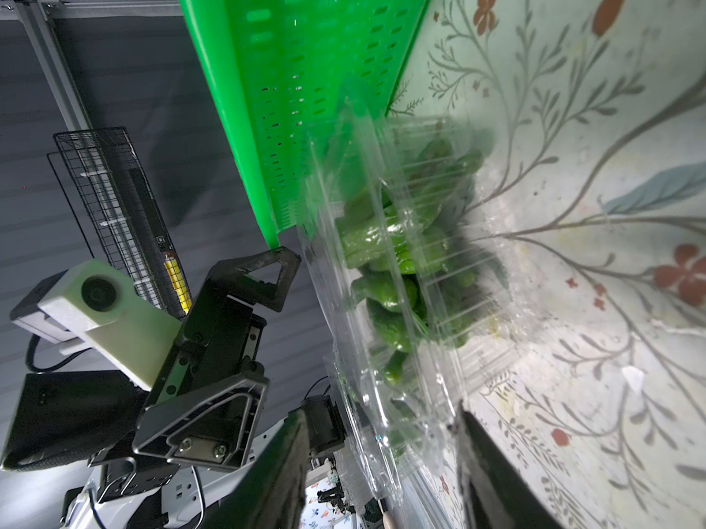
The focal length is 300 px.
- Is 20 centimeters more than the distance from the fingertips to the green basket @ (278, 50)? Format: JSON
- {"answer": true}
